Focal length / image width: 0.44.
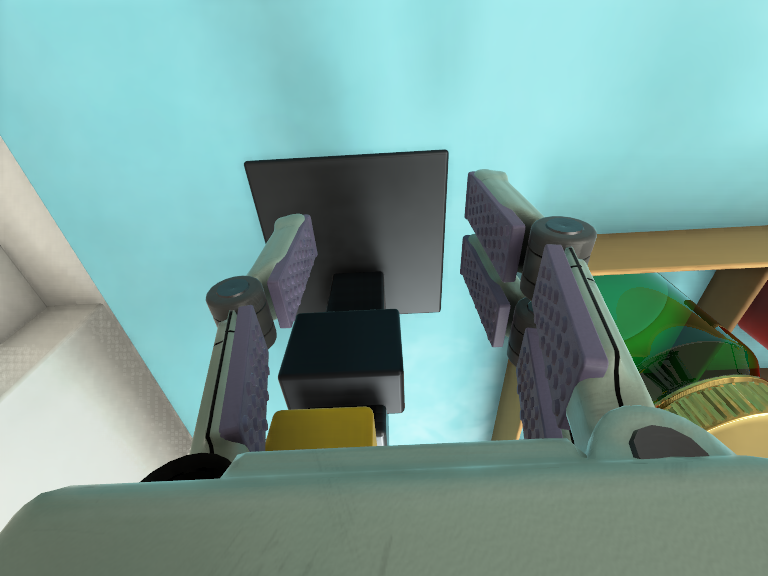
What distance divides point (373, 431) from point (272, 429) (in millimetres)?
25

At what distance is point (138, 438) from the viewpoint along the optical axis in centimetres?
28.3

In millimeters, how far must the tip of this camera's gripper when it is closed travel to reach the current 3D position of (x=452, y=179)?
70

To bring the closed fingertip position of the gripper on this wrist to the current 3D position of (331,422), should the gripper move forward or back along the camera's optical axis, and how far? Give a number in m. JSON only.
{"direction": "back", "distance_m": 0.043}

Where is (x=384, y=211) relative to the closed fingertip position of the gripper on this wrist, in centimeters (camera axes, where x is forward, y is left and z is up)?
(5.5, 0.2, 2.6)

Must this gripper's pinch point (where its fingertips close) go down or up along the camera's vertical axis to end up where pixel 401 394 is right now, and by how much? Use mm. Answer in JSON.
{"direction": "down", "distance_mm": 52}

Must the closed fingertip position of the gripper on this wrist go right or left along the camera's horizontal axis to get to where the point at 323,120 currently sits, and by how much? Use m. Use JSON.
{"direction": "left", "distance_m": 0.030}

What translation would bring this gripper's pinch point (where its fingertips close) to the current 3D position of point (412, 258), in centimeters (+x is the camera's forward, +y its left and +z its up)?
(7.1, -1.4, 0.3)

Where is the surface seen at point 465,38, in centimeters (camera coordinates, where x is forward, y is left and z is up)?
(14.4, -3.3, 10.2)

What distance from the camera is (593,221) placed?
19.1 cm

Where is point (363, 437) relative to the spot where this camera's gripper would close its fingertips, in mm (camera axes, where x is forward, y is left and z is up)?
(-47, 7, -49)

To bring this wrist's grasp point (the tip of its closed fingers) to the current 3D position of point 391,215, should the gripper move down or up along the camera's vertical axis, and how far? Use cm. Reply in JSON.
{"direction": "up", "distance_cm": 2.4}

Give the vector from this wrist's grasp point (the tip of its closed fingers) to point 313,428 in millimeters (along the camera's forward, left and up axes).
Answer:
(-44, 19, -48)

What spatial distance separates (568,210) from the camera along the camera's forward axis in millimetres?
187

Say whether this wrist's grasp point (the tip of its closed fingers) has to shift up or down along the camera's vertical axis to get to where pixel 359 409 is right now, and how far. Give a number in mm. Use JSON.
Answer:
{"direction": "down", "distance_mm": 45}

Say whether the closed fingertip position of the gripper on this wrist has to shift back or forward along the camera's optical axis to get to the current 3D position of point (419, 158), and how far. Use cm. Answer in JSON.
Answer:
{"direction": "forward", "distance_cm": 4.0}

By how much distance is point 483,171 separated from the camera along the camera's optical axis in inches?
4.89

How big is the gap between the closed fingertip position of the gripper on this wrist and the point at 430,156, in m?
0.07
